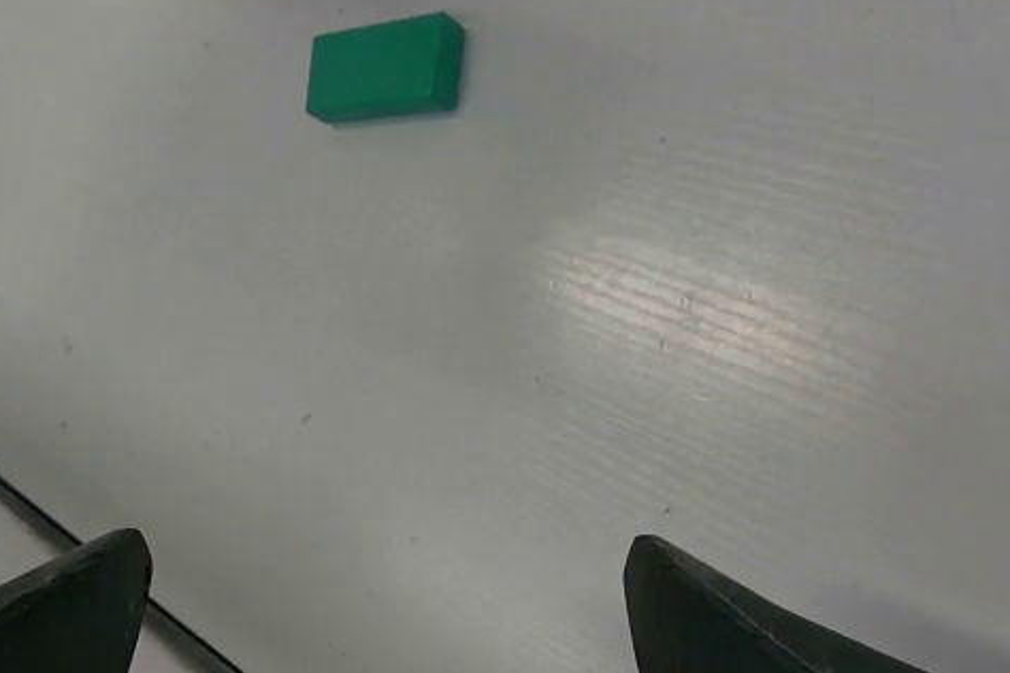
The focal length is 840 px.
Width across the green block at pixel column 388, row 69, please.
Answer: 3.2 centimeters
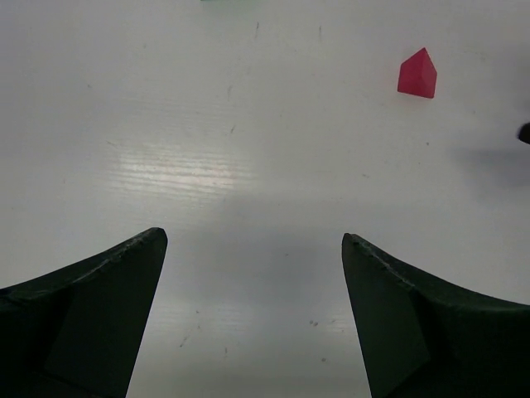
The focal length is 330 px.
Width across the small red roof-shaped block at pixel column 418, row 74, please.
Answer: 3.8 centimeters
